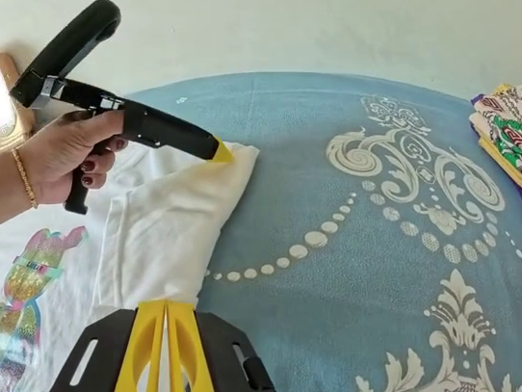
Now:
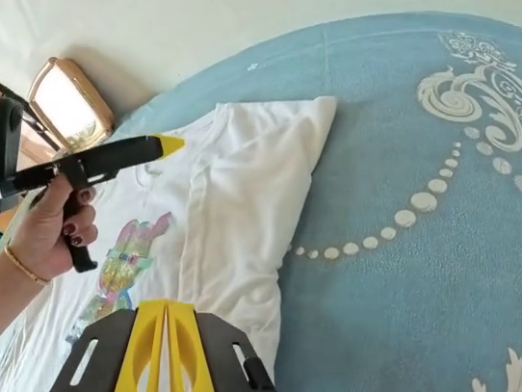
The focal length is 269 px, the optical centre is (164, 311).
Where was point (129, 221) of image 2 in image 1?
[40, 229]
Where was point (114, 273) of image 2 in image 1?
[21, 280]
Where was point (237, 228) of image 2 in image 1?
[149, 248]
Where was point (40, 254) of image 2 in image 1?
moved
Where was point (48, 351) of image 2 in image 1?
out of view
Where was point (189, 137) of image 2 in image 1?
hidden
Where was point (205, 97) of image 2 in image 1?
hidden
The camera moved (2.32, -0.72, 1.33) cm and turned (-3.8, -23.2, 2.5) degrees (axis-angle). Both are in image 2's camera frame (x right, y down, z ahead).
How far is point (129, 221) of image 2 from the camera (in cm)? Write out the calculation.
In image 1: (40, 229)
Lens distortion: too large to triangulate
Depth by eye ≈ 45.6 cm
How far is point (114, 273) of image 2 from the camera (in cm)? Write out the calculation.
In image 1: (21, 280)
Lens distortion: too large to triangulate
Depth by eye ≈ 41.5 cm
